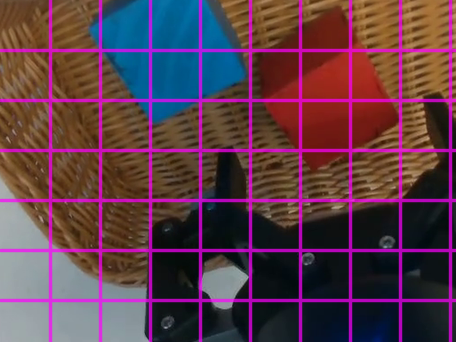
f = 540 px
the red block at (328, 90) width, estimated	4.9 centimetres.
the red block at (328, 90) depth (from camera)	24.6 centimetres.
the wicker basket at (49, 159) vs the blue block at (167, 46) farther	The wicker basket.
